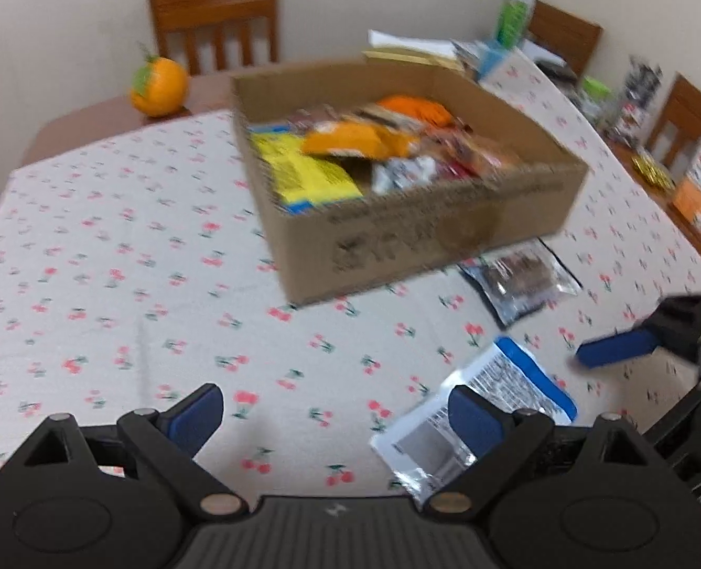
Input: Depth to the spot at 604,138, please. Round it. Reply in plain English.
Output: In camera coordinates, the spot at 604,138 has a depth of 50 centimeters.
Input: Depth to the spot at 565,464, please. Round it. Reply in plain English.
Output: In camera coordinates, the spot at 565,464 has a depth of 8 centimeters.
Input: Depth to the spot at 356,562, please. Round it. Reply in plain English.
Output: In camera coordinates, the spot at 356,562 has a depth of 5 centimeters.
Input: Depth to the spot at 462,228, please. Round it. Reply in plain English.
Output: In camera coordinates, the spot at 462,228 has a depth of 25 centimeters.
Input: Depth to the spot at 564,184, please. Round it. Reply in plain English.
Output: In camera coordinates, the spot at 564,184 has a depth of 26 centimeters.
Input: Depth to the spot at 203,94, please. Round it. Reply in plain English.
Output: In camera coordinates, the spot at 203,94 has a depth of 48 centimeters.
